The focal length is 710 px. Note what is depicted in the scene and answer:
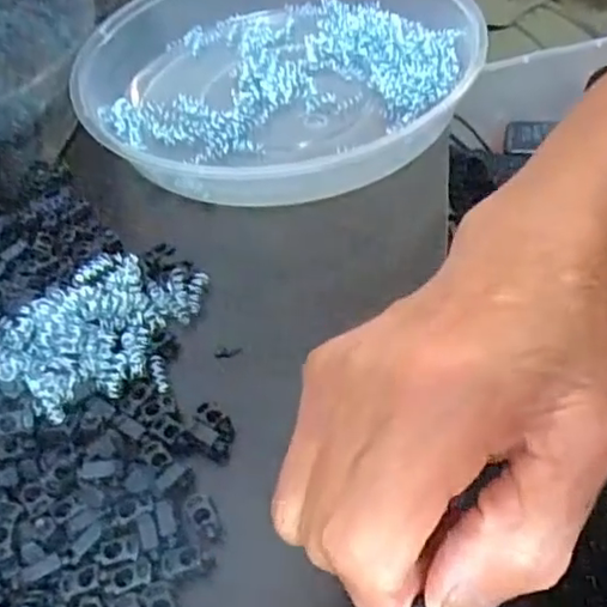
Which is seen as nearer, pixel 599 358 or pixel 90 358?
pixel 599 358

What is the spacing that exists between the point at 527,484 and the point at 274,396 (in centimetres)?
14.7

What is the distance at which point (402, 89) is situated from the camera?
1.338 ft

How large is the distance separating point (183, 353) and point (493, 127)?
1.704 feet

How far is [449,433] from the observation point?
0.154 meters

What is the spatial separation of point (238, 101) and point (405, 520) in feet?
1.050

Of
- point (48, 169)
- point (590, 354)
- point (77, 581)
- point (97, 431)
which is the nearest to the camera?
point (590, 354)

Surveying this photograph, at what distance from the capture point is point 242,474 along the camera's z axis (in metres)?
0.279

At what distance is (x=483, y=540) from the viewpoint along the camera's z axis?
0.161 m

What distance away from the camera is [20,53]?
370mm

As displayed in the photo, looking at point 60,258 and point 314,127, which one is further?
point 314,127

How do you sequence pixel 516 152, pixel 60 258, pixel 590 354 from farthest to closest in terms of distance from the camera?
pixel 516 152
pixel 60 258
pixel 590 354

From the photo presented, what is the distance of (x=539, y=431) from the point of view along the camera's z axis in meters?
0.163

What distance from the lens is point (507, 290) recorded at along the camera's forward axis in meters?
0.180

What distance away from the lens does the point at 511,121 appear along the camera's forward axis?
28.27 inches

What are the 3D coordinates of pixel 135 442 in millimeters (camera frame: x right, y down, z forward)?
(-64, 53, 281)

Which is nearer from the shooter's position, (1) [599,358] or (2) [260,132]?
(1) [599,358]

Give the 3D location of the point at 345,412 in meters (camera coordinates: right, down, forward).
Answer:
(0.010, 0.026, 0.174)

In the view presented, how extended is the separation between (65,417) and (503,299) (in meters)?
0.181

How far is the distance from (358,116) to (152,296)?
0.163 metres

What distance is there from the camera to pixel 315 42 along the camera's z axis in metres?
0.456

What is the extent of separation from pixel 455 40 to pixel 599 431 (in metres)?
0.317

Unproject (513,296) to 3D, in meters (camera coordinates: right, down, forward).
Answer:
(0.053, -0.002, 0.178)
